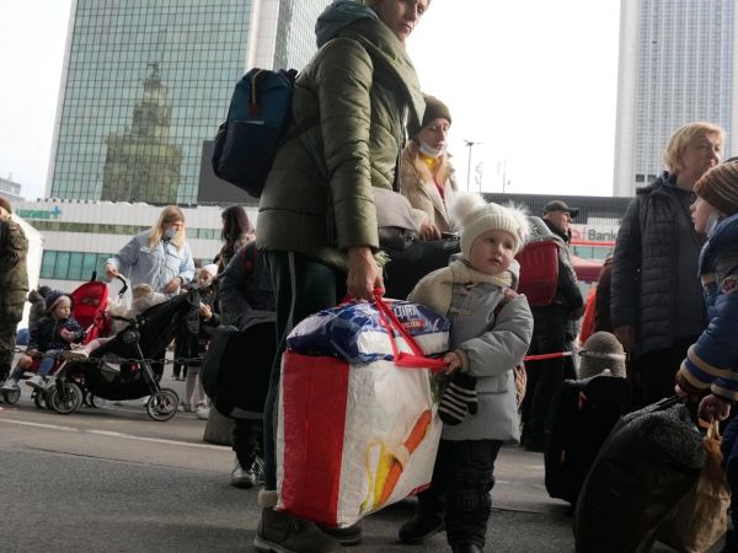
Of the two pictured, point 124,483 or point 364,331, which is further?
point 124,483

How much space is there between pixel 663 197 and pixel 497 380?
1.58 meters

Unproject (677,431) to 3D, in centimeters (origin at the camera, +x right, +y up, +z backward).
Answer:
(92, -47, -245)

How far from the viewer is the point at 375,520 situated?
139 inches

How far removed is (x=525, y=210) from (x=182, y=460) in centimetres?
257

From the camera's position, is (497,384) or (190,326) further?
(190,326)

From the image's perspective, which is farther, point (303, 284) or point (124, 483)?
point (124, 483)

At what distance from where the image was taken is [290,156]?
2.81 m

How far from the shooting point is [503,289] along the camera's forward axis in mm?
2913

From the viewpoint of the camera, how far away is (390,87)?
2.93 m

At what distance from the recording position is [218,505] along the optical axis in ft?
11.6

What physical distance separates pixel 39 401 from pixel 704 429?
624 centimetres

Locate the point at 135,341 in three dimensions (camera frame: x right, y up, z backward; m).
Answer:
(-2.10, -0.58, -7.42)

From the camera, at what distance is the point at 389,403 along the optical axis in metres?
2.29

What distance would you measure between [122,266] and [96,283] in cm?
184

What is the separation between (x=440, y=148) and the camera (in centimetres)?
422

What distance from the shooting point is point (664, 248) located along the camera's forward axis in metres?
3.72

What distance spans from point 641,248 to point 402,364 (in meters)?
2.02

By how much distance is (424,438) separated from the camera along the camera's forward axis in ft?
8.27

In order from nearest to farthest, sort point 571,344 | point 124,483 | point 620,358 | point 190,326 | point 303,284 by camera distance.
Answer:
point 303,284 < point 124,483 < point 620,358 < point 571,344 < point 190,326

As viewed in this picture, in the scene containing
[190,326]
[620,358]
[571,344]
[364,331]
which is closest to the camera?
[364,331]

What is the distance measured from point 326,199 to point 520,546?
1.52 m

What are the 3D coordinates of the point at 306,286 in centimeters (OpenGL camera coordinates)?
(-21, -3, -275)
